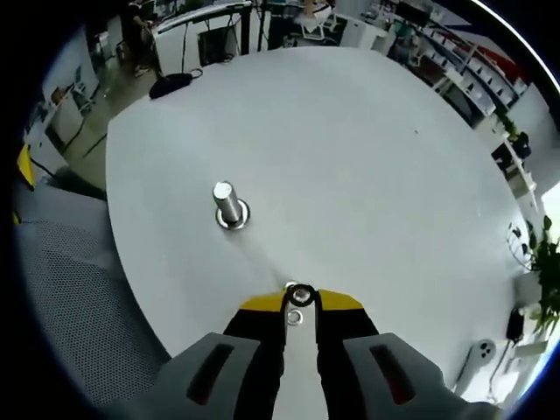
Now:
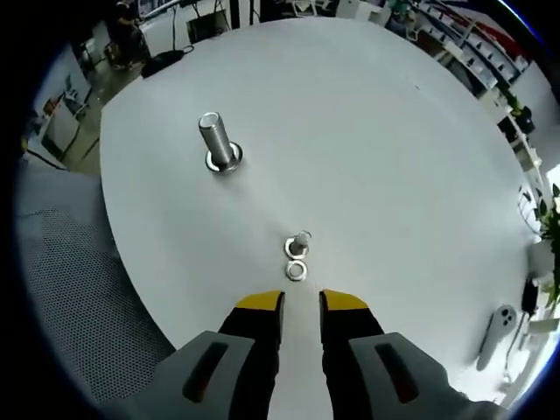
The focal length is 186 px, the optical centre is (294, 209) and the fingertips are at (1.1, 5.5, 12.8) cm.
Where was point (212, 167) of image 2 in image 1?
[221, 223]
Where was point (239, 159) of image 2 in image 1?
[247, 218]
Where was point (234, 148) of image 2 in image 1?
[242, 206]
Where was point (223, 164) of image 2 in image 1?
[232, 222]
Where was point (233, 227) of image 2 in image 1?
[240, 277]
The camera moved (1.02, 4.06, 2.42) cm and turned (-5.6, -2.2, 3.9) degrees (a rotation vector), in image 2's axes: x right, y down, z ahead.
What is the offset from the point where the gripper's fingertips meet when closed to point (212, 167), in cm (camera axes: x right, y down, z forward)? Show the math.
In image 1: (221, 223)
Lens distortion: too large to triangulate
Depth ≈ 15.9 cm
Right of the camera ≈ -7.7 cm
Down from the camera ≈ -4.0 cm
From the fingertips = (right, down, depth) − fingertips = (-7.7, -4.0, 15.9) − (1.1, 5.5, 12.8) = (-8.8, -9.5, 3.1) cm
Would the fingertips close on that exact spot? no
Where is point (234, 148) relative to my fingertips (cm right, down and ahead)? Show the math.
In image 1: (242, 206)
Lens distortion: too large to triangulate
Depth ≈ 16.5 cm
Right of the camera ≈ -5.8 cm
Down from the camera ≈ -5.9 cm
From the fingertips = (right, down, depth) − fingertips = (-5.8, -5.9, 16.5) − (1.1, 5.5, 12.8) = (-6.9, -11.4, 3.7) cm
Would the fingertips close on that exact spot? no
